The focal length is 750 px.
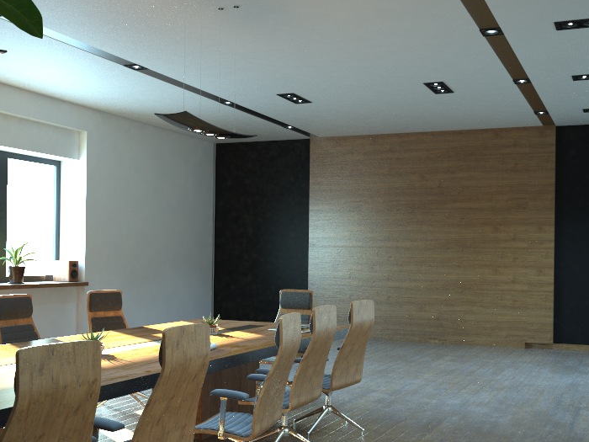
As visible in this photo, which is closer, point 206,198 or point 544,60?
point 544,60

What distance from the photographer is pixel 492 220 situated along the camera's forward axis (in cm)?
1252

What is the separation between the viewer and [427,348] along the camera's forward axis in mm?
12140

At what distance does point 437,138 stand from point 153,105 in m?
4.89

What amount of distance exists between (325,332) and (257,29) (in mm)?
3481

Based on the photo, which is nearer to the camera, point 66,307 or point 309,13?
point 309,13

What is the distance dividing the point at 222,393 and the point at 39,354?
1.65m

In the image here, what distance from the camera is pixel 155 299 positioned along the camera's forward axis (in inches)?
518

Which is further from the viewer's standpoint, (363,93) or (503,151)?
(503,151)

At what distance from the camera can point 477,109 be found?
11.0m

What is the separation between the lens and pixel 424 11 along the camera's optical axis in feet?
22.3

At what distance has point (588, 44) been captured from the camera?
7639 mm

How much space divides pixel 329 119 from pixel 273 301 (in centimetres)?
399

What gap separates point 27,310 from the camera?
21.4ft

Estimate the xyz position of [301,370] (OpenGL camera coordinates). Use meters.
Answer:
(0.05, -1.06, -5.23)

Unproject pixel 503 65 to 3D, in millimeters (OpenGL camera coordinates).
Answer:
(2413, 1795, -8565)

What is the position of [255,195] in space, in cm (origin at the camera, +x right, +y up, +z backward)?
(-75, 49, -1458)

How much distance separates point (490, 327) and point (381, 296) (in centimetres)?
200

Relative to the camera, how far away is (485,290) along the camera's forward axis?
12.5 meters

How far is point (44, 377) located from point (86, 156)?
916 centimetres

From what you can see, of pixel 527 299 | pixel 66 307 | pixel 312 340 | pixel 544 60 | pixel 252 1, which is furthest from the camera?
pixel 527 299

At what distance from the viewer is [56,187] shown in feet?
38.5

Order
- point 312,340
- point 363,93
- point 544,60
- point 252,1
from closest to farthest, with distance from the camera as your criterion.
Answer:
point 312,340, point 252,1, point 544,60, point 363,93
